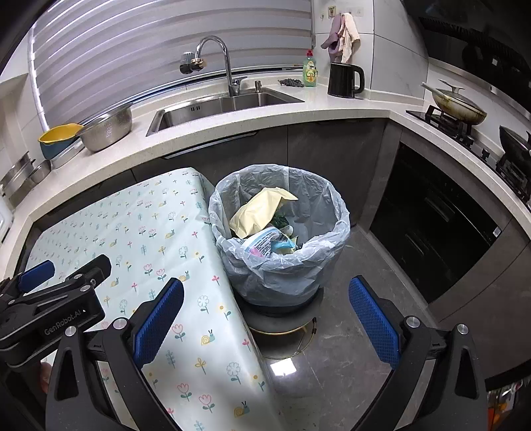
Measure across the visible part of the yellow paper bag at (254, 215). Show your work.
Physical span: about 13.1 cm
Edge pixels: (234, 232), (285, 190)
Span in the image = sqrt((285 - 234)^2 + (232 - 190)^2) = 66 px
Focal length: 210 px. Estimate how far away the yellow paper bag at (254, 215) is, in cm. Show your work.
Distance = focal length * physical span / span in the image = 210 * 13.1 / 66 = 41.7 cm
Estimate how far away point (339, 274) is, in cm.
104.9
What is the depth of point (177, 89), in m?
0.826
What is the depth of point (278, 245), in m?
0.392
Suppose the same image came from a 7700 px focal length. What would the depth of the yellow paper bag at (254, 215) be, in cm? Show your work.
Distance = focal length * physical span / span in the image = 7700 * 13.1 / 66 = 1528.3 cm
